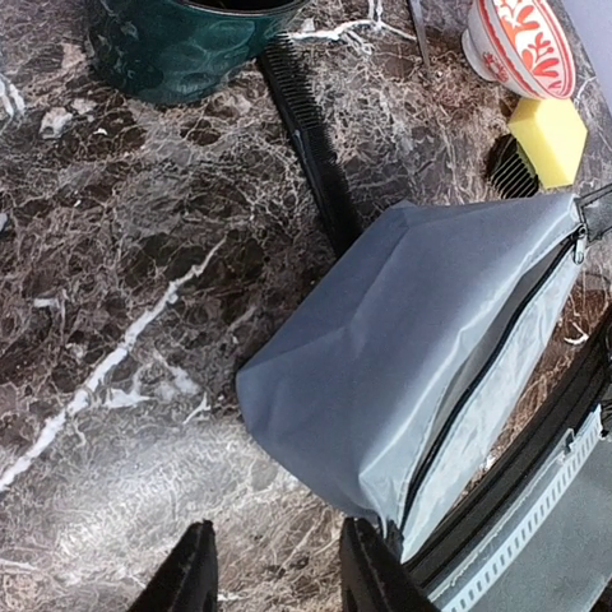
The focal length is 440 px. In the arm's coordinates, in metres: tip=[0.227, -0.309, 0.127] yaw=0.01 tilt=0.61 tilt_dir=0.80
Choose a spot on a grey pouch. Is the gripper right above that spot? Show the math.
Grey pouch: pixel (384, 392)
Going straight down, the gripper lands at: (169, 425)
Error right in the image ≈ 0.054 m
Error up in the image ≈ 0.025 m
Image right, in the arm's axes = (cos(yaw), sin(yaw)) = (cos(0.01), sin(0.01)) = (1.000, 0.010)
Image up, in the arm's axes = (-sin(yaw), cos(yaw)) = (-0.010, 1.000)
Move = error right × image right + error up × image up = 0.054 × (1.000, 0.010) + 0.025 × (-0.010, 1.000) = (0.054, 0.026) m
New position = tip + move = (0.227, -0.309) + (0.054, 0.026) = (0.281, -0.283) m
Length of the move = √(0.054² + 0.026²) = 0.060 m
Lined up (within 0.02 m)? 0.060 ≥ 0.02, so no
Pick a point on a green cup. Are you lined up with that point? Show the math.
Green cup: pixel (168, 51)
Going straight down, the gripper lands at: (169, 425)
Error right in the image ≈ -0.014 m
Error up in the image ≈ 0.148 m
Image right, in the arm's axes = (cos(yaw), sin(yaw)) = (cos(0.01), sin(0.01)) = (1.000, 0.010)
Image up, in the arm's axes = (-sin(yaw), cos(yaw)) = (-0.010, 1.000)
Move = error right × image right + error up × image up = -0.014 × (1.000, 0.010) + 0.148 × (-0.010, 1.000) = (-0.015, 0.148) m
New position = tip + move = (0.227, -0.309) + (-0.015, 0.148) = (0.212, -0.161) m
Length of the move = √((-0.015)² + 0.148²) = 0.149 m
Lined up (within 0.02 m)? 0.149 ≥ 0.02, so no
